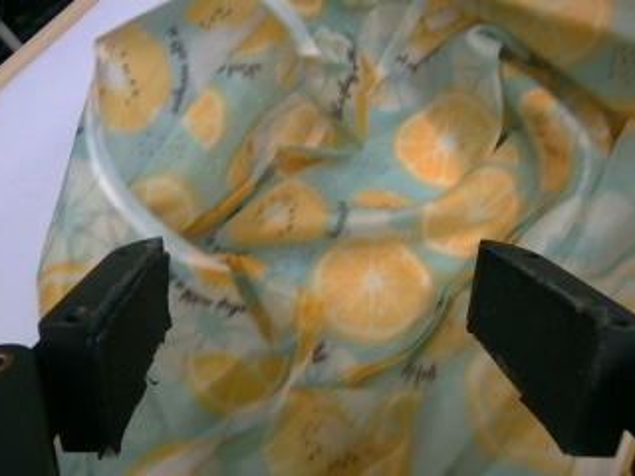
Point (20, 20) vs point (578, 326): is the first one farther from the camera? True or false? -> true
How far back from the lens is point (304, 304)? Use centimeters. Just the number. -> 17
Which is closer to the camera if you compare point (497, 431) and point (622, 240)? -> point (497, 431)
How far off is point (524, 223) from whoever took this picture? Use centimeters. Just the number. -> 18
What's the camera's distance to point (221, 209)? Use centimeters. Just the number. -> 18
